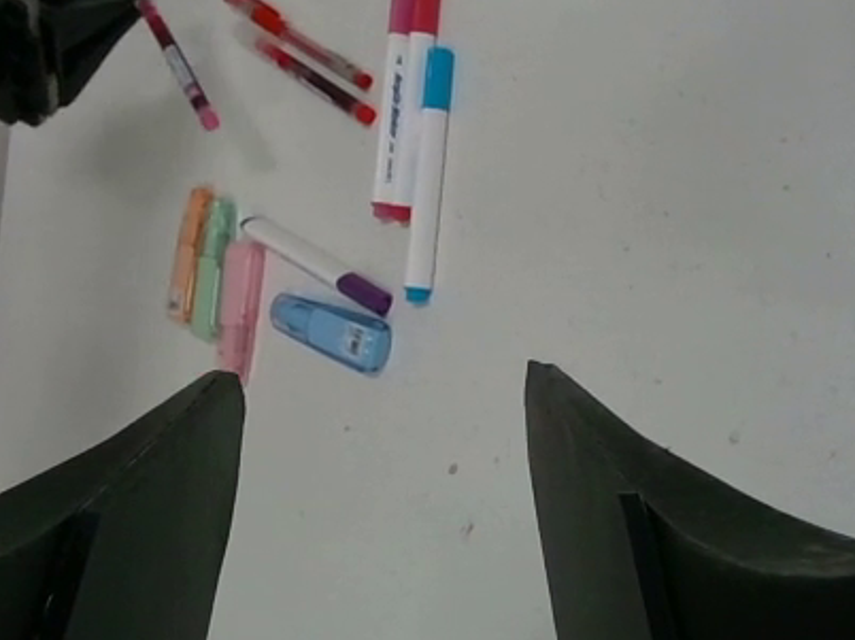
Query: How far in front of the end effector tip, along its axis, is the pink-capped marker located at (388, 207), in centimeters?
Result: 21.1
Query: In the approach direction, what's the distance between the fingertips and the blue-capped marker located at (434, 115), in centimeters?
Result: 23.4
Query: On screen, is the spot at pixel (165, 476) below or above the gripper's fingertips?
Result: below
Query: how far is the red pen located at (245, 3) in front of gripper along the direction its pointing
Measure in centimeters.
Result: 37.3
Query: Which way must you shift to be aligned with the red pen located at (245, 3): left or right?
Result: left
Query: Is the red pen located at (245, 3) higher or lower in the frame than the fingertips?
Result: higher
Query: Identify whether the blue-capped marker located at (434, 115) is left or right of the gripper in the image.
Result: right
